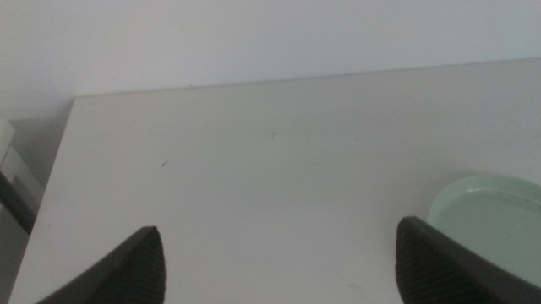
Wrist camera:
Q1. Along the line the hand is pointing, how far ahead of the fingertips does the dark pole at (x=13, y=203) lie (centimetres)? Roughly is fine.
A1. 26 cm.

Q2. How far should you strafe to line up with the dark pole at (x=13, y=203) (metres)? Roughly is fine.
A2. 0.28 m left.

